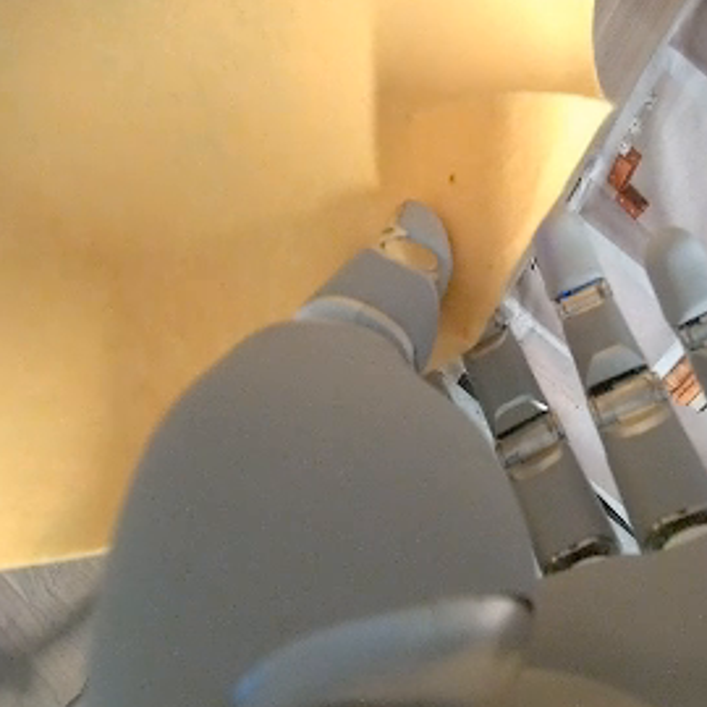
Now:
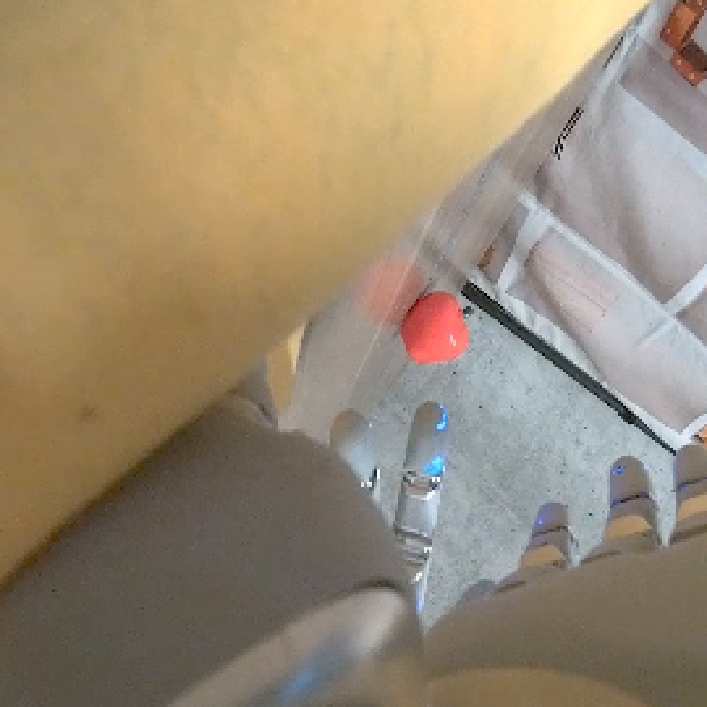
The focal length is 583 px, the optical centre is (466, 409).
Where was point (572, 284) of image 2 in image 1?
[550, 378]
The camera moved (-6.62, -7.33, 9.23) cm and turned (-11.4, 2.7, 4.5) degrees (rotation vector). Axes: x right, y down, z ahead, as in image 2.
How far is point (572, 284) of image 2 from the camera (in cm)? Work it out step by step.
In image 1: (550, 378)
Lens distortion: small, but non-square pixels can throw off triangulation
Depth: about 79.4 cm
